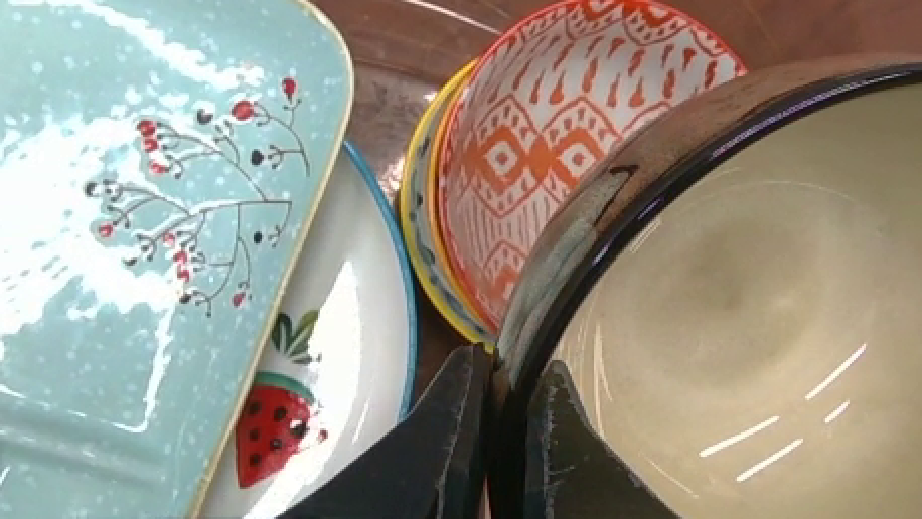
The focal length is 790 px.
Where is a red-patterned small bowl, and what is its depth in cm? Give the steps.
Position in the image: (590, 67)
Opposite edges: (443, 239), (666, 6)
Size in pixels = √((666 - 443)² + (239 - 6)²) = 323 px
Physical size ≈ 9.9 cm
Depth = focal length · physical size / size in pixels = 790 · 9.9 / 323 = 24.2 cm
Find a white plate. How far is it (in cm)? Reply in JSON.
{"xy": [335, 373], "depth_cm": 25.7}
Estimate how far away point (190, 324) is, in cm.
23.4
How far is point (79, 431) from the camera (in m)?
0.226
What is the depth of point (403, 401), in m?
0.256
